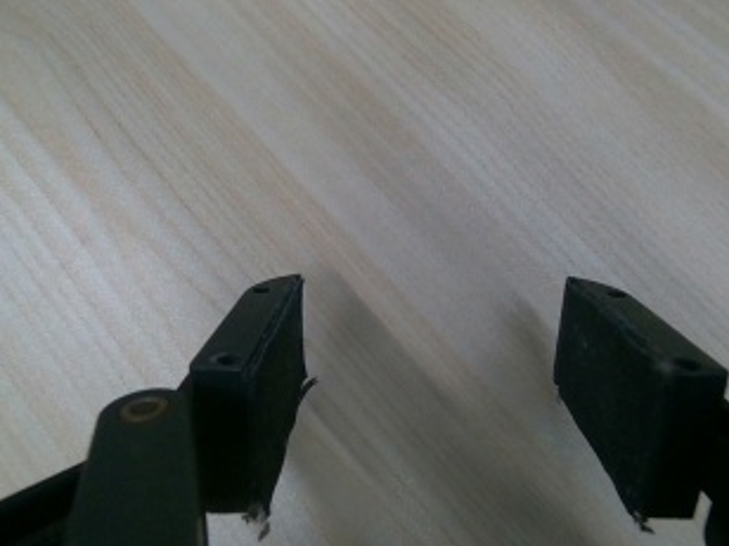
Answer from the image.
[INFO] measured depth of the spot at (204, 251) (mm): 121
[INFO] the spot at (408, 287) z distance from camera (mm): 118
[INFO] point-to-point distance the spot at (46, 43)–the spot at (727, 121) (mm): 170
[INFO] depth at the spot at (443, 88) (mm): 125
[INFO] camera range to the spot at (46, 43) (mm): 132
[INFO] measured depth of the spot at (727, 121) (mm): 121
